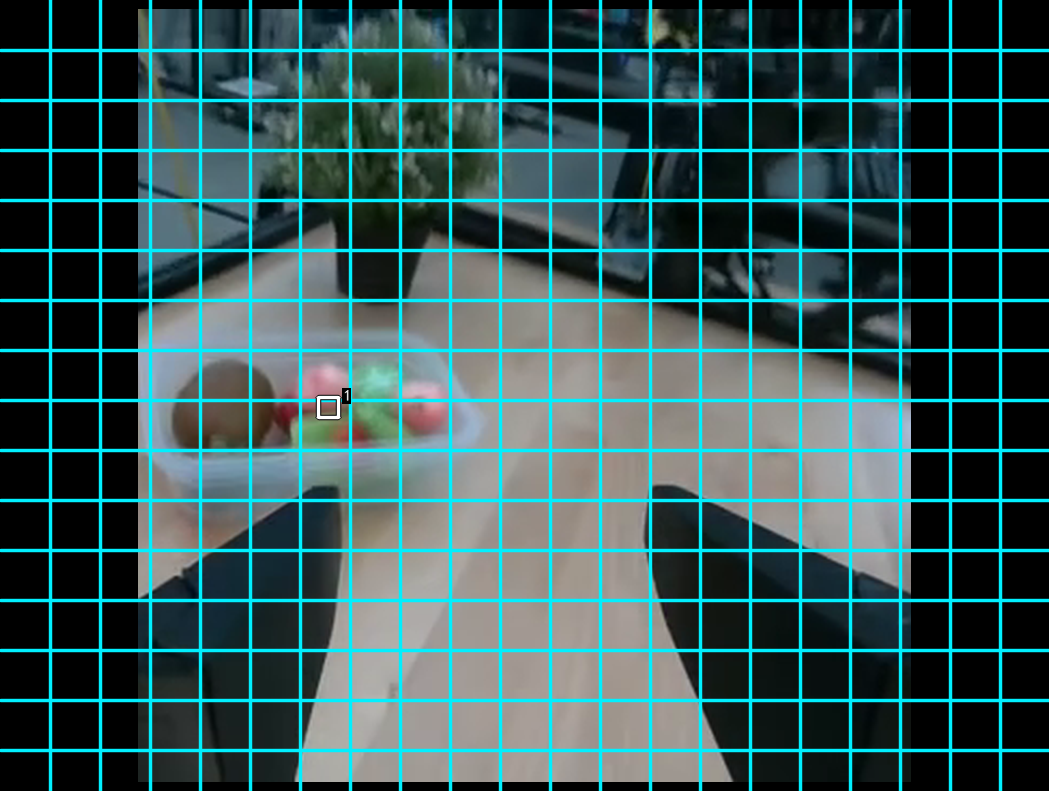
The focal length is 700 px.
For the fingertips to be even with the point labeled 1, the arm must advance 0.260 m.
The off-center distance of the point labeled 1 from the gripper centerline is 0.071 m left.
